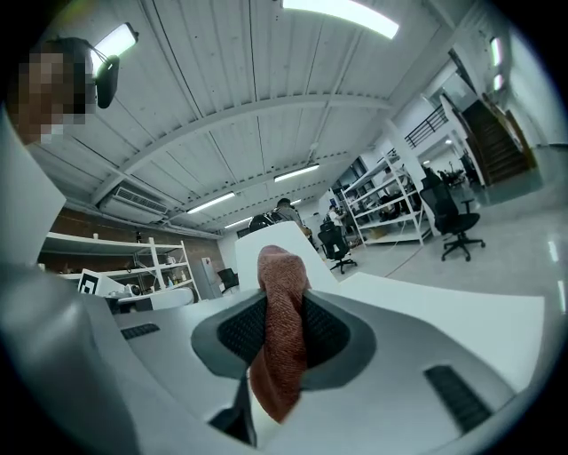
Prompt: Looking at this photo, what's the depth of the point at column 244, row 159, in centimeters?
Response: The point at column 244, row 159 sits about 256.1 cm away.

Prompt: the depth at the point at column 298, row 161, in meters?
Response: Depth: 3.367 m.

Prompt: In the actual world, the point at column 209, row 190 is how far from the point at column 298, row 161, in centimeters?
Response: Roughly 246.0 cm in a straight line.

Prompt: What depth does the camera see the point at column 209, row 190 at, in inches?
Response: Around 122.8 in.

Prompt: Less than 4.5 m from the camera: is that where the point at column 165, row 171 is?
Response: Yep

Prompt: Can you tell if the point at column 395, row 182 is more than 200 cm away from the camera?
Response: Yep

